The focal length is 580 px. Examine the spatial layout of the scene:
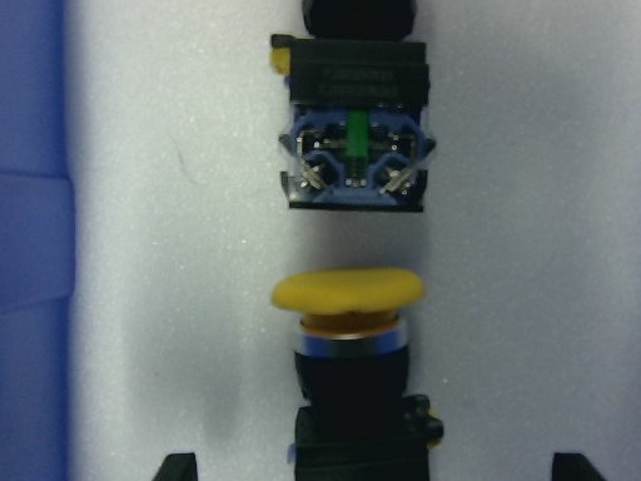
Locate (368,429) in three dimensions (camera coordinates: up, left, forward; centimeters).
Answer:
(-4.7, -1.2, 14.3)

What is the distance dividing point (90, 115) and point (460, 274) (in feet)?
0.37

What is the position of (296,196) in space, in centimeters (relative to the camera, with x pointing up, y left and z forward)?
(1.0, 0.6, 13.8)

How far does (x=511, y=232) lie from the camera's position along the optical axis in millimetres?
166

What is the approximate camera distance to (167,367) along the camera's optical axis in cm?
16.9

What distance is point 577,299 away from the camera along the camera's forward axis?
16.6 centimetres

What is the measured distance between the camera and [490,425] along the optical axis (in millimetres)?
168

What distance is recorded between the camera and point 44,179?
0.498 feet

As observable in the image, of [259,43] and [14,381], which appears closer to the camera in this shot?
[14,381]

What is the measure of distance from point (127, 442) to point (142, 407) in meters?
0.01

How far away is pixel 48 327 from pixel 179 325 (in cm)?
3.4

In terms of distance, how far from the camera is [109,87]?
16.5 cm

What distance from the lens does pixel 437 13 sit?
6.45 inches

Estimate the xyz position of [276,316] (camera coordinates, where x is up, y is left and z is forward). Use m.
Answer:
(-0.022, 0.013, 0.168)

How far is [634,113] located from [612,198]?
25mm

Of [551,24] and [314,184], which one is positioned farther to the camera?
[551,24]

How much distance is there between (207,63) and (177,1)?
0.061 feet

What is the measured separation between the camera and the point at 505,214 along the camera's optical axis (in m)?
0.17

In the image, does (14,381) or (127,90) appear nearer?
(14,381)

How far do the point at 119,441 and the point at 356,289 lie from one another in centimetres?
8.5

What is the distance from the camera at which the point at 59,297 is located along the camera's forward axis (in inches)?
6.31
